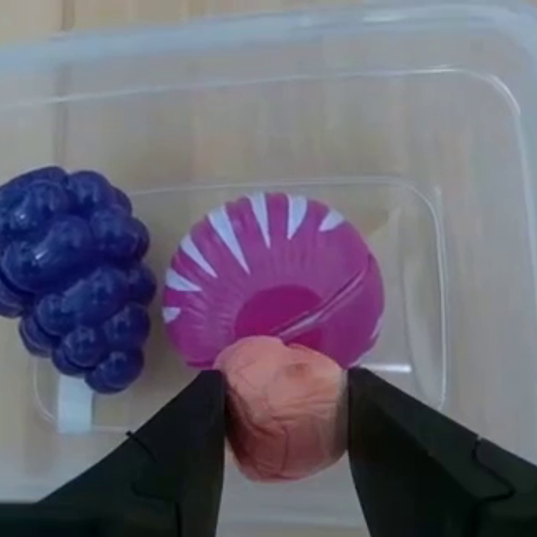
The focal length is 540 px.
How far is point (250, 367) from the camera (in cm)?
10.2
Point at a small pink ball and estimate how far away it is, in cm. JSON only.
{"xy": [286, 430], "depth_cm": 9.6}
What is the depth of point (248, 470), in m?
0.10
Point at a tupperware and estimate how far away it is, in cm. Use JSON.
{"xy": [400, 109], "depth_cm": 17.4}
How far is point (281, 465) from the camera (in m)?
0.10
